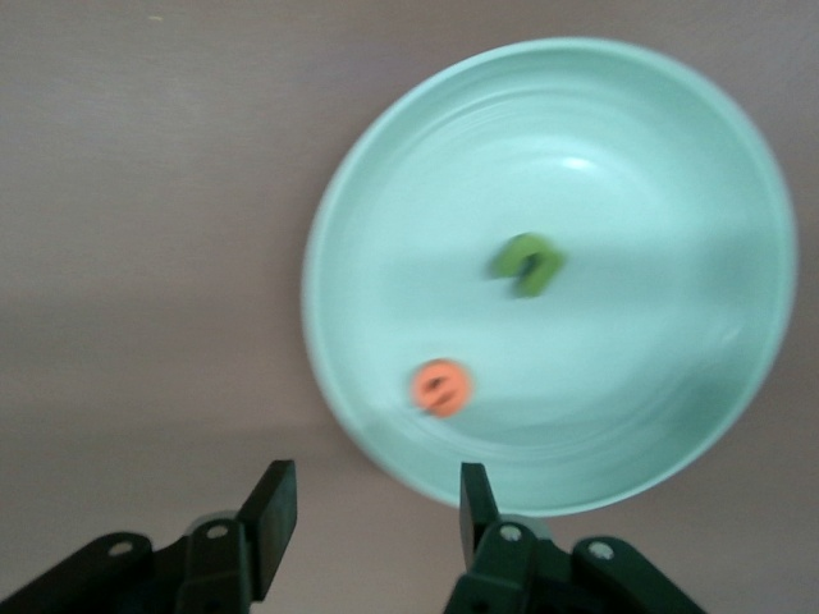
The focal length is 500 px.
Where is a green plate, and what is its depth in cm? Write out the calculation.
Position in the image: (598, 147)
Endpoints: (308, 246), (791, 303)
Span in pixels = sqrt((791 - 308)^2 + (303 - 246)^2) = 486 px
True span: about 20.1 cm
Depth = focal length * true span / span in pixels = 500 * 20.1 / 486 = 20.7 cm
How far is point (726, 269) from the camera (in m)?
0.212
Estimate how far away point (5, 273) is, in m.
0.221
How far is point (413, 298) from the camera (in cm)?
22.0
